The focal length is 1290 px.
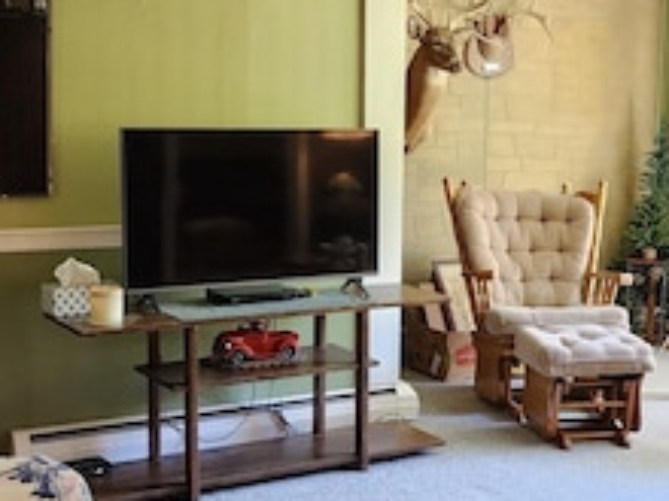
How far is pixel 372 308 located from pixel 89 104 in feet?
4.19

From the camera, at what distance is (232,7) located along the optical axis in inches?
202

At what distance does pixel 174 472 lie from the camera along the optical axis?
4752 mm

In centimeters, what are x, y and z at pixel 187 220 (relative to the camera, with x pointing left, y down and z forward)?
(51, -11, 472)

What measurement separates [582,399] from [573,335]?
29 cm

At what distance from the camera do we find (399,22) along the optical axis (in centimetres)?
548

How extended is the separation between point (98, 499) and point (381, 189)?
1777mm

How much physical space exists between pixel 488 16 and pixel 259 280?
251cm

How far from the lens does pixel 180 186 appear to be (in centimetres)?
469

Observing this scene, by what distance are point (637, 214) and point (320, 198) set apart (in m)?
2.81

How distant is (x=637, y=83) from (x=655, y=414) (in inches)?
94.6

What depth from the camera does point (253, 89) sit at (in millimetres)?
5214

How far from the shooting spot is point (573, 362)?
16.8 ft

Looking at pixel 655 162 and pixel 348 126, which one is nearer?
pixel 348 126

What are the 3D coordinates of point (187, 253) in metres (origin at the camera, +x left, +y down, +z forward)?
(0.52, 0.01, 4.73)

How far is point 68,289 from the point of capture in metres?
4.59

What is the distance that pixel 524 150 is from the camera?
701cm

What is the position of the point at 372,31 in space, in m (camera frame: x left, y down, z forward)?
(-0.17, -0.91, 5.42)

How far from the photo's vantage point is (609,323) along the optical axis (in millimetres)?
5649
